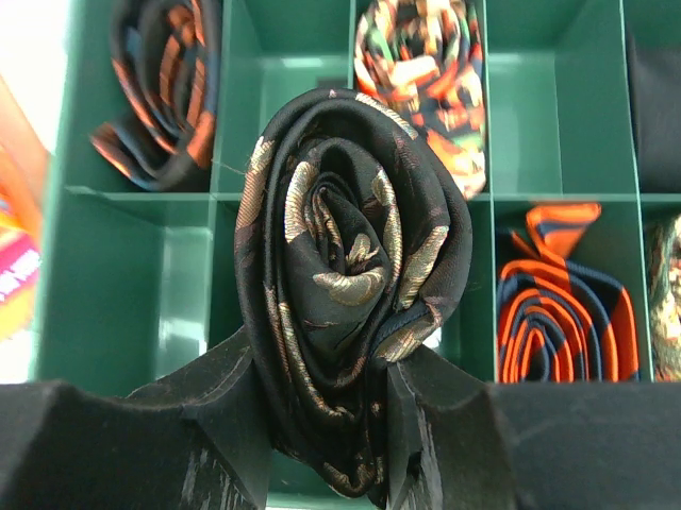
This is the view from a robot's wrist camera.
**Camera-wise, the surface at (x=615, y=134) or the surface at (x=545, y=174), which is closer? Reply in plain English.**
It's the surface at (x=615, y=134).

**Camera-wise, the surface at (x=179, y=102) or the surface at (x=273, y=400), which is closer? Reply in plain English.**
It's the surface at (x=273, y=400).

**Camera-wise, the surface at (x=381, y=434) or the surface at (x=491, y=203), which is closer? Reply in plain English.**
It's the surface at (x=381, y=434).

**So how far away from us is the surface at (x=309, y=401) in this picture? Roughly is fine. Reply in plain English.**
92 mm, roughly.

